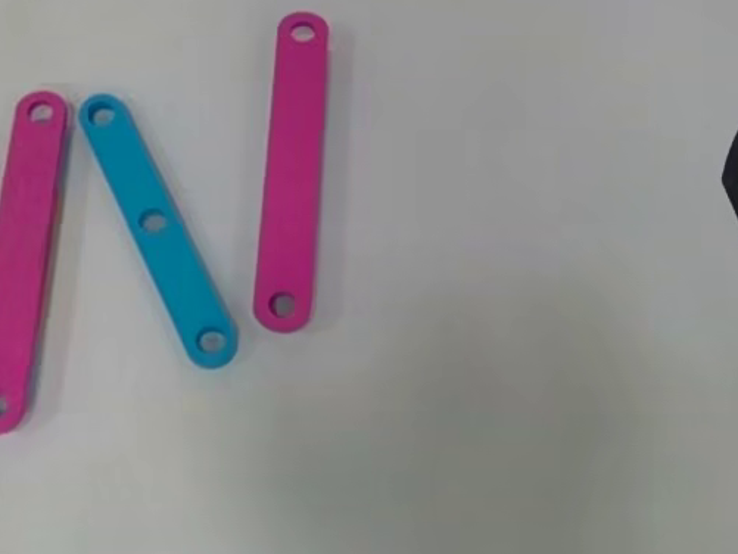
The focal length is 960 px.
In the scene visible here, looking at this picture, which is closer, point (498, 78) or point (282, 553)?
point (282, 553)

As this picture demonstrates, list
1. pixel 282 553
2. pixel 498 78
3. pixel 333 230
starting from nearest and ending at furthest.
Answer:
pixel 282 553 < pixel 333 230 < pixel 498 78

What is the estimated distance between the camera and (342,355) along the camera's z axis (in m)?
0.327

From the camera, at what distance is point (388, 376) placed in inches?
12.81

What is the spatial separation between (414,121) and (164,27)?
0.109 metres

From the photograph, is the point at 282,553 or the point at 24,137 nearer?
the point at 282,553

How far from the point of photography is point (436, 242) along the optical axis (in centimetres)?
34.5

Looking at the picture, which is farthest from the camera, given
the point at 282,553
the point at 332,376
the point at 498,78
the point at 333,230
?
the point at 498,78

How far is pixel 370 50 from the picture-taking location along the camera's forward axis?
37.6cm

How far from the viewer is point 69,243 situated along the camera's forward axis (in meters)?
0.338

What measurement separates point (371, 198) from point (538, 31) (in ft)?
0.333

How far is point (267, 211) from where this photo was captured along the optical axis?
0.334 metres

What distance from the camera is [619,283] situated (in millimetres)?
343

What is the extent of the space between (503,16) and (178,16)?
0.131m

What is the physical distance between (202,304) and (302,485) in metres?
0.069

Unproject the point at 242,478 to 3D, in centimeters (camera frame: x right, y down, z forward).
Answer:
(-4.1, 6.4, 31.0)

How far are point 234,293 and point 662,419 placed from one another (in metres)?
0.147

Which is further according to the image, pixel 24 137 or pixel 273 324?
pixel 24 137

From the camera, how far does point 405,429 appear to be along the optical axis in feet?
1.046

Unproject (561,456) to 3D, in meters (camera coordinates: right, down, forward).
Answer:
(0.061, 0.056, 0.318)

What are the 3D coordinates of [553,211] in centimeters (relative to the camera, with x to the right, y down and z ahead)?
(6.6, -2.4, 35.3)

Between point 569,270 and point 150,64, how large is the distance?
0.178 metres

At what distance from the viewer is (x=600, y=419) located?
32.4 centimetres
